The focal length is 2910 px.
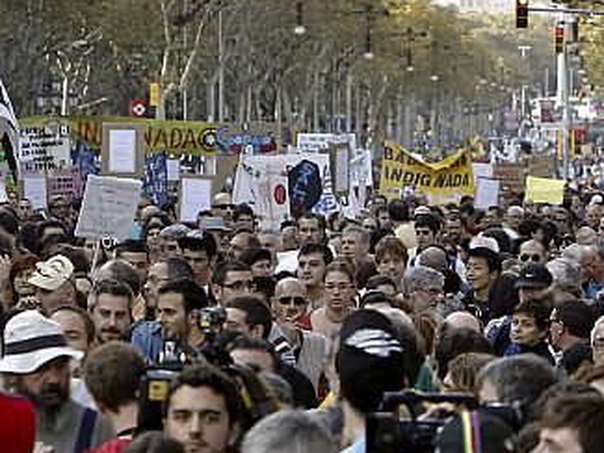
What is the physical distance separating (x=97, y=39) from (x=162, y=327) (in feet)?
207

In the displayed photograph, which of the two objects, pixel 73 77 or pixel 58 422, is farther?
pixel 73 77

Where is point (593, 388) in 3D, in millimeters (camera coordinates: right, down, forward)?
(858, 478, 8638)

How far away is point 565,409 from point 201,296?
4.66m

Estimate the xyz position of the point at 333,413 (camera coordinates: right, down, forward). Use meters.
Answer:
(0.10, 0.61, 9.61)

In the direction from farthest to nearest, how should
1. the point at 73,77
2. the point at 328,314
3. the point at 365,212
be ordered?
the point at 73,77 → the point at 365,212 → the point at 328,314

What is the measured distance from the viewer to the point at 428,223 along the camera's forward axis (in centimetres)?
2391

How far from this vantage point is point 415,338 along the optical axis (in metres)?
10.6

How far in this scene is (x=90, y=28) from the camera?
68024mm

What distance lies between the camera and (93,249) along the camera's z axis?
20724 mm

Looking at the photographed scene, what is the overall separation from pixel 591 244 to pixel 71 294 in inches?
289

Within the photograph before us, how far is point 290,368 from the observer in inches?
436

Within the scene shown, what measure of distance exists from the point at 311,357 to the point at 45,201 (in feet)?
60.3

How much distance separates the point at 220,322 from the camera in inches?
447

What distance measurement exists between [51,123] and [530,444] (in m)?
27.6

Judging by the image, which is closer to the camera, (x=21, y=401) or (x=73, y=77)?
(x=21, y=401)

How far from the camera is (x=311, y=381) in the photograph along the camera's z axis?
465 inches

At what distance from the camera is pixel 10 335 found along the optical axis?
9.15 metres

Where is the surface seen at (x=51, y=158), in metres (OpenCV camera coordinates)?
(-2.78, -0.75, 32.24)

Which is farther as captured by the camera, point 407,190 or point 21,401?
point 407,190

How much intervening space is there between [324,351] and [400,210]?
48.6 ft

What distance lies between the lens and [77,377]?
10257 mm

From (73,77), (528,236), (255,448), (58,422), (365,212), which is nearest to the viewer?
(255,448)
